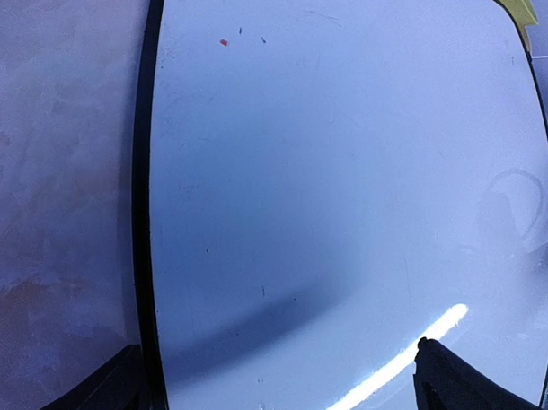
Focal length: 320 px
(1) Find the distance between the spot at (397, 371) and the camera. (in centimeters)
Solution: 15 centimeters
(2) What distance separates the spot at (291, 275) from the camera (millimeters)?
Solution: 124 millimeters
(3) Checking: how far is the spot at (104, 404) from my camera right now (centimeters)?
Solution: 7 centimeters
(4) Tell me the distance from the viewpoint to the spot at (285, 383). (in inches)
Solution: 5 inches
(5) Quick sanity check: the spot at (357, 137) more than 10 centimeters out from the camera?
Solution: Yep
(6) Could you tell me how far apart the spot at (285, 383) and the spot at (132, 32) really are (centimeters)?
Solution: 15 centimeters
